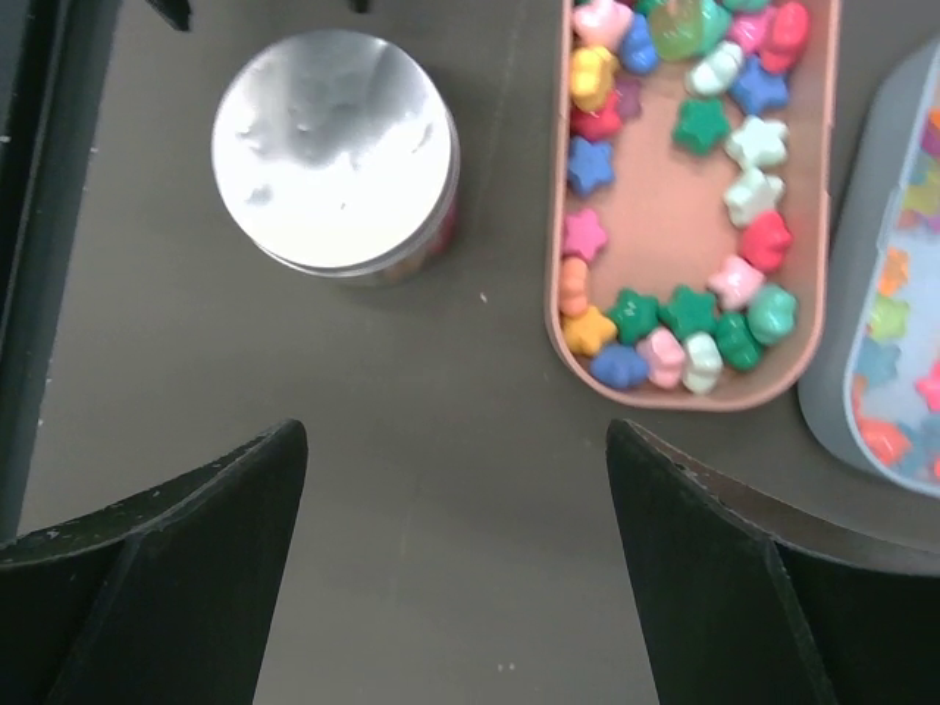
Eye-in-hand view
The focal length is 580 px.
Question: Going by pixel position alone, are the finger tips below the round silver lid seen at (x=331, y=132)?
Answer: yes

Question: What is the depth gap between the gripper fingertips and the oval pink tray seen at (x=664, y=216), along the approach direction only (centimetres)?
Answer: about 12.7 cm

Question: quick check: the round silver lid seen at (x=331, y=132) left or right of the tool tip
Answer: left

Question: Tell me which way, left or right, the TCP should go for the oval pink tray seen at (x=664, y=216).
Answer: right

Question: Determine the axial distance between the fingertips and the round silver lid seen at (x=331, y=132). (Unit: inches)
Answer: about 4.0 in

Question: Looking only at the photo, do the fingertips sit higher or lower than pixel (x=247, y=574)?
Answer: higher

